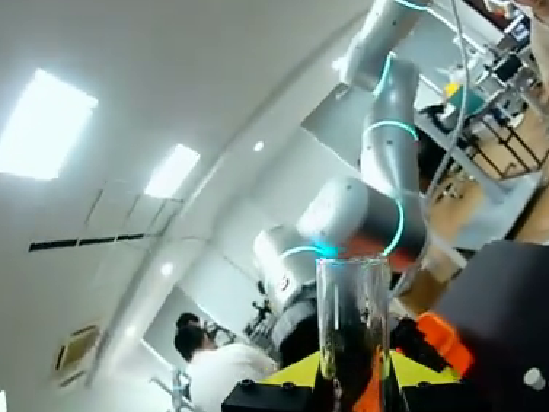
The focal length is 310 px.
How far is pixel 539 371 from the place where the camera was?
21.0 centimetres

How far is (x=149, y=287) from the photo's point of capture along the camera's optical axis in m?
4.353

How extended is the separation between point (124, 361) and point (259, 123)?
191.40 inches

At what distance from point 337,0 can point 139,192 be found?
9.930 feet

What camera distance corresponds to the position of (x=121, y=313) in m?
3.899

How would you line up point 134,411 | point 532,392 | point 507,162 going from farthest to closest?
point 134,411 → point 507,162 → point 532,392

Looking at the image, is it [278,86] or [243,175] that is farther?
[243,175]

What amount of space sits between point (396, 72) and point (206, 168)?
3.506 m

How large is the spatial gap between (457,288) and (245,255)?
488.2 cm

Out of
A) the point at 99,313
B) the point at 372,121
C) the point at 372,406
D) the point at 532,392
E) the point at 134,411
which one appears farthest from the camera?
the point at 134,411

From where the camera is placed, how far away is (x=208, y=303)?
5.329 meters

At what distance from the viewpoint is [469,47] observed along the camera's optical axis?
3787 mm

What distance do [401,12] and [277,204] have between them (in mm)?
4903

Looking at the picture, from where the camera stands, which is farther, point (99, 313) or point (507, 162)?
point (99, 313)

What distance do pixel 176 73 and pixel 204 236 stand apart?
11.521ft

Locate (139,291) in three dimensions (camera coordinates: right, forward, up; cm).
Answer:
(-202.5, 408.0, -114.9)

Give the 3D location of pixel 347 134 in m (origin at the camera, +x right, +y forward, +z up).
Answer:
(1.266, 5.385, 1.304)

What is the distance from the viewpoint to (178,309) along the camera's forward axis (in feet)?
17.707

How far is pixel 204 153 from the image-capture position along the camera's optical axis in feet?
11.688

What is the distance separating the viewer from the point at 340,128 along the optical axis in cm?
541.2

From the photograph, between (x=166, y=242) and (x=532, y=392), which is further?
(x=166, y=242)

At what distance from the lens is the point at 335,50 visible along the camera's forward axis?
13.060 ft

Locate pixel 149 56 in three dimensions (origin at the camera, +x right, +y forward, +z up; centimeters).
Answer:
(-90.3, 180.8, 100.8)
